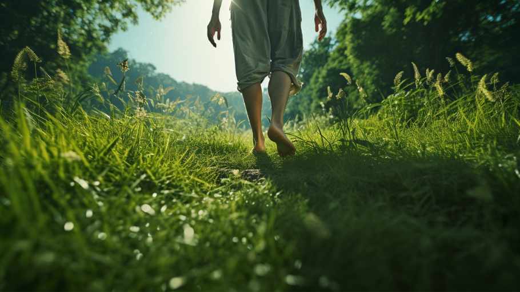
[INFO] viewer distance to the grass seed head at <19, 65>: 34 inches.
[INFO] the grass seed head at <19, 65> length estimate: 4 inches.
